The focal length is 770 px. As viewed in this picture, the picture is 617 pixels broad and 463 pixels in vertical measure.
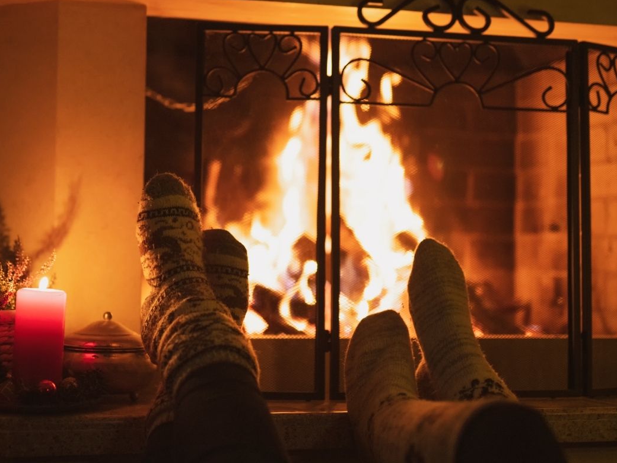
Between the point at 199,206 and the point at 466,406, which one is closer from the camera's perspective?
the point at 466,406

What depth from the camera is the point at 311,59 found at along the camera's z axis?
1462 mm

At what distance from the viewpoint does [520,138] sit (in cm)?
156

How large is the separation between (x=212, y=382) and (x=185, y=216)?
510mm

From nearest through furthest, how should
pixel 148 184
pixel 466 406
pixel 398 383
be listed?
pixel 466 406 → pixel 398 383 → pixel 148 184

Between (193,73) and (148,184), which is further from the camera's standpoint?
(193,73)

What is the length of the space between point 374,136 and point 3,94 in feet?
2.33

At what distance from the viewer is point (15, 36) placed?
1444mm

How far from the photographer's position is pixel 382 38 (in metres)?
1.46

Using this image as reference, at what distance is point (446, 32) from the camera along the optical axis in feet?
4.88

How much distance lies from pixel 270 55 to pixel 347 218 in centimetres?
34

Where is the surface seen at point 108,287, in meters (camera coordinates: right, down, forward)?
(-0.37, 0.10, 1.43)

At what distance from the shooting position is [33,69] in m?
1.43

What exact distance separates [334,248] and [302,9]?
18.3 inches

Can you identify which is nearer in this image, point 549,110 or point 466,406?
point 466,406

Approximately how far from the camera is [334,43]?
1.42m

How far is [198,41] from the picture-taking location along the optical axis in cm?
142

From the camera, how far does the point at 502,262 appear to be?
5.06 feet

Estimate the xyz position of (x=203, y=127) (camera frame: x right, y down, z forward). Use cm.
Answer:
(-20, -19, 143)

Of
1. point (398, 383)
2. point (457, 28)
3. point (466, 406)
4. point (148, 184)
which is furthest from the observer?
point (457, 28)

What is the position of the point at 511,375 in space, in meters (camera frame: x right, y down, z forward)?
(0.40, 0.29, 1.53)

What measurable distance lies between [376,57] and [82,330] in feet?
2.42

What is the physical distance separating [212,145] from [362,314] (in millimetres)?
426
